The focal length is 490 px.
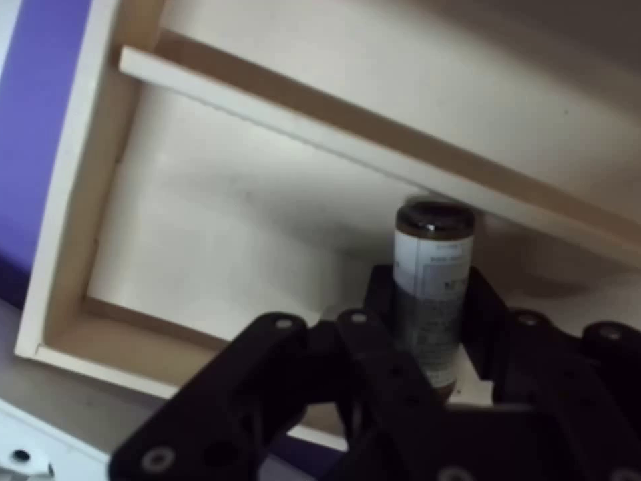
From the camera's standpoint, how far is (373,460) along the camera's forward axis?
3.24 inches

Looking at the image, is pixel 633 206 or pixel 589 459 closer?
pixel 589 459

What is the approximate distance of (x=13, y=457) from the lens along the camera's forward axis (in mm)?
165

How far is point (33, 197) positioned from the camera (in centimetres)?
16.0

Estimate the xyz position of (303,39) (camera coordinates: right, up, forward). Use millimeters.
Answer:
(-5, 58, 143)

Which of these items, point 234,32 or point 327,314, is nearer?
point 234,32

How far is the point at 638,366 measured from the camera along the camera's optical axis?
105mm

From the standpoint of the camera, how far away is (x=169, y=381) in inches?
5.87

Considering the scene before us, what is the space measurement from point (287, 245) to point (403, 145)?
5.0 cm

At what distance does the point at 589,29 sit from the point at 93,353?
17.7 centimetres

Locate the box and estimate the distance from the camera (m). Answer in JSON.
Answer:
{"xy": [201, 254], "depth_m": 0.165}

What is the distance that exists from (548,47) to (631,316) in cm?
10.1

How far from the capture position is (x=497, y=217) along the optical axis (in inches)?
6.37

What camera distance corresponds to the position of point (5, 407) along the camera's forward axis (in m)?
0.139

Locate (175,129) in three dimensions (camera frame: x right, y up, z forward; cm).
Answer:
(-4.4, 3.4, 15.1)

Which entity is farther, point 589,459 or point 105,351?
point 105,351

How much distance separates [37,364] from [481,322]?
0.438ft

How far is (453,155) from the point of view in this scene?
154 mm
